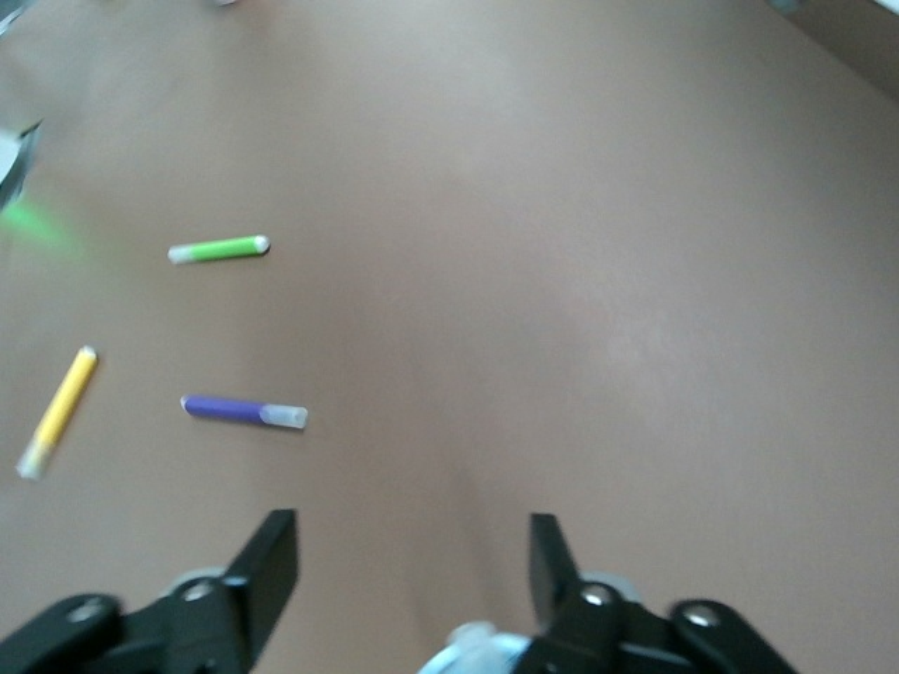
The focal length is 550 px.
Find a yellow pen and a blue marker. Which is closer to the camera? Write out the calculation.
Yellow pen: at (35, 459), depth ~ 52.3 cm
Blue marker: at (198, 406), depth ~ 45.1 cm
Compare the depths: 45.1 < 52.3
Closer to the camera: blue marker
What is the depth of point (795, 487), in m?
0.27
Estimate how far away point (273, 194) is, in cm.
55.2
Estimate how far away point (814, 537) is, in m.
0.25
